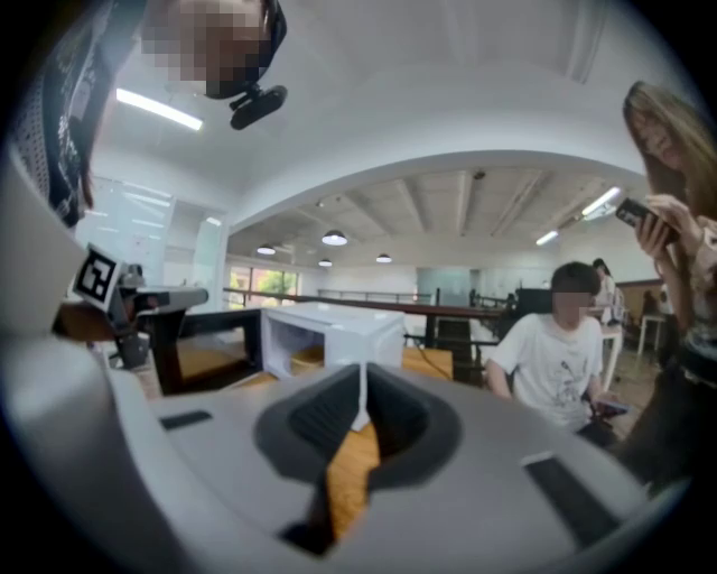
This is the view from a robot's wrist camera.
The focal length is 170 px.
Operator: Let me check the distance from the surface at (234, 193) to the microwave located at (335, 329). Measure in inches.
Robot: 145.3 inches.
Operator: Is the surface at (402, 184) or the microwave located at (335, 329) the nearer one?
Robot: The microwave located at (335, 329).
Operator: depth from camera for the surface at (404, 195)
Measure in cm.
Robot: 388.0 centimetres.
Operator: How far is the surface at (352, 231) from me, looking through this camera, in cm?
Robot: 603.5 centimetres.
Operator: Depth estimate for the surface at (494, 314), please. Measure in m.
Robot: 0.870 metres.
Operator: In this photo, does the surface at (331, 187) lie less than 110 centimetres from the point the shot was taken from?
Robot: No.
